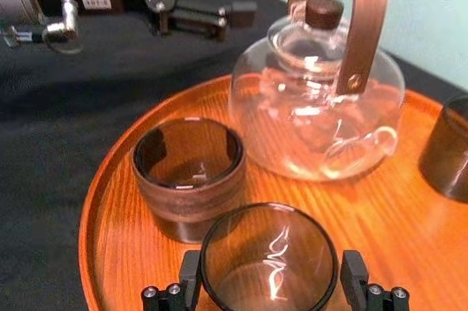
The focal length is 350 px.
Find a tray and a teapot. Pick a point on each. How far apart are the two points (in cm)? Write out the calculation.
Tray: pixel (466, 261), depth ≈ 22.8 cm
Teapot: pixel (317, 94), depth ≈ 23.5 cm
Gap in the image plane ≈ 14.8 cm
Depth gap = 23.5 - 22.8 = 0.7 cm
Total distance = √(gap in the image plane² + depth gap²) = √(14.8² + 0.7²) = 14.8 cm
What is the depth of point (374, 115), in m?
0.24
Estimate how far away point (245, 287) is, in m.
0.19
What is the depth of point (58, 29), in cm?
22.2
